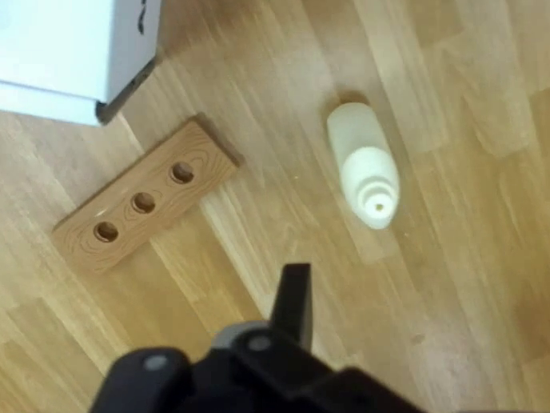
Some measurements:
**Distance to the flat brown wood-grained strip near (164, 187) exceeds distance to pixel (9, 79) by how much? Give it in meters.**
0.126

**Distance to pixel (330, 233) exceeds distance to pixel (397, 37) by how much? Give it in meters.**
0.053

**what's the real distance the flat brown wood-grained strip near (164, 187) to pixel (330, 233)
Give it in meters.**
0.105

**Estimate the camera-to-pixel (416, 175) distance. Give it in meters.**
0.357

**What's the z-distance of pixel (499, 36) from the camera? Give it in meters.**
0.321

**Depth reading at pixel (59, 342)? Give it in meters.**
0.412

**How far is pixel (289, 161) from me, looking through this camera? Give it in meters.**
0.355

